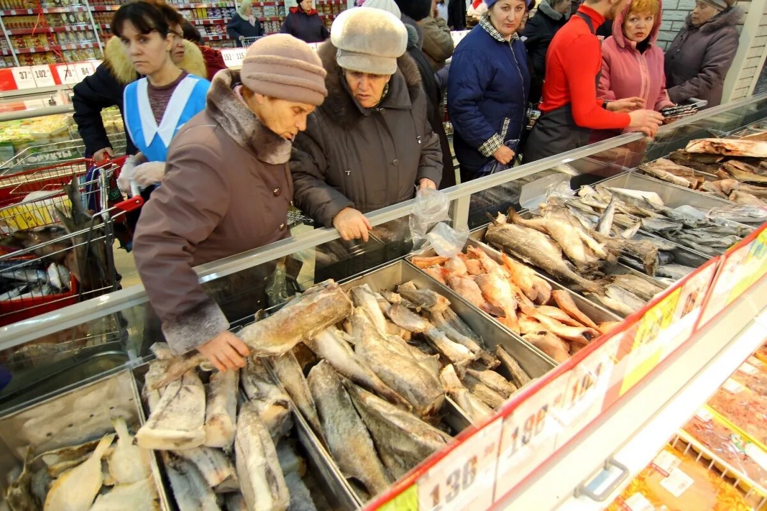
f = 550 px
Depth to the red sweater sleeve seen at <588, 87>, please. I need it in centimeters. The camera is 263.7 centimeters from the red sweater sleeve seen at <588, 87>.
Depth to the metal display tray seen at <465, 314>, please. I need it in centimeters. The camera is 162.0 centimeters from the metal display tray seen at <465, 314>.
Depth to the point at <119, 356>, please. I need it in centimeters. The camera is 141.3 centimeters from the point at <119, 356>.
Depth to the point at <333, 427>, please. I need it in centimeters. The camera is 123.7 centimeters from the point at <333, 427>.
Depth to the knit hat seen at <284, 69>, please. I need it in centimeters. The camera is 135.4 centimeters from the knit hat seen at <284, 69>.
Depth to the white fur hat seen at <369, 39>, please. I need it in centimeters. The camera is 167.9 centimeters from the white fur hat seen at <369, 39>.
